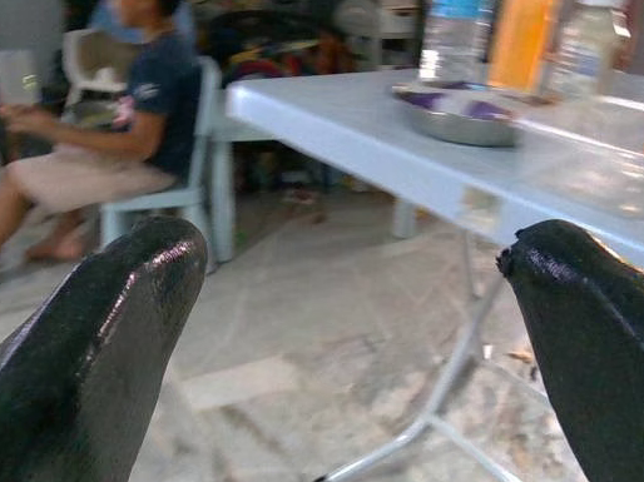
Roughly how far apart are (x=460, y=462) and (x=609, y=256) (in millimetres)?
1089

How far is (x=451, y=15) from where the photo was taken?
59.2cm

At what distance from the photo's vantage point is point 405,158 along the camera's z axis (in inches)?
17.70

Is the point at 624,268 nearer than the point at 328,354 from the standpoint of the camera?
Yes

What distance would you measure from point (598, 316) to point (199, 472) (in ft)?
3.457

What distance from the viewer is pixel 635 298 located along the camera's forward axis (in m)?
0.072

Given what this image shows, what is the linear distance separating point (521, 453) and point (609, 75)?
2.731 feet

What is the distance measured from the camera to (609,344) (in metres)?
0.073

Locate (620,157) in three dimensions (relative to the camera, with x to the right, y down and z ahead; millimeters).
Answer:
(206, -58, 352)

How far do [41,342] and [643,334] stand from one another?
0.248ft

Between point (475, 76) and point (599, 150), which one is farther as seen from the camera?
point (475, 76)

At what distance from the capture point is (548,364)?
9.1 cm

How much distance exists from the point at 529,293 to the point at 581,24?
1.786 ft

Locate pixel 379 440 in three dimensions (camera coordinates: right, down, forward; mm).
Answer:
(118, 415, 1086)

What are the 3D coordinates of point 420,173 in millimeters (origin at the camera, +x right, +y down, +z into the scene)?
(84, -58, 437)

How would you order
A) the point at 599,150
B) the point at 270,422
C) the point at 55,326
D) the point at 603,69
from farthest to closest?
the point at 270,422, the point at 603,69, the point at 599,150, the point at 55,326

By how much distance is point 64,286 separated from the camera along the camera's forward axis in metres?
0.070

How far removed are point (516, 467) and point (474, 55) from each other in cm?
83.5

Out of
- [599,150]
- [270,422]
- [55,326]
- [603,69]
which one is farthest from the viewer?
[270,422]

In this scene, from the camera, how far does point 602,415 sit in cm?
7.6

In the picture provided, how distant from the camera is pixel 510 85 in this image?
58.8 cm

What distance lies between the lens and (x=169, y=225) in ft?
0.297
